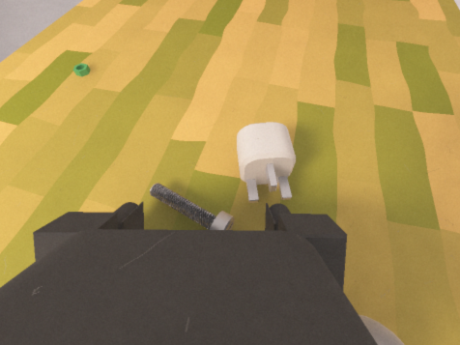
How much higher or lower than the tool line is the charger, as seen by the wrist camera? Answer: 40 mm up
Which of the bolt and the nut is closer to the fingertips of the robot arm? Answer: The bolt
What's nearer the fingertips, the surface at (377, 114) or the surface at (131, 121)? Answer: The surface at (131, 121)
